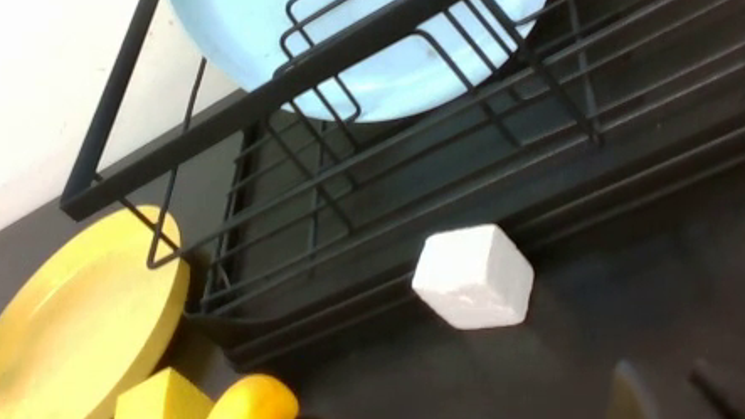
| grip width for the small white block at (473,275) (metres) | 0.049 |
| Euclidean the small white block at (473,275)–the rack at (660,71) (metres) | 0.120 |
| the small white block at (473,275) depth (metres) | 0.397 |
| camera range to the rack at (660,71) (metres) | 0.427 |
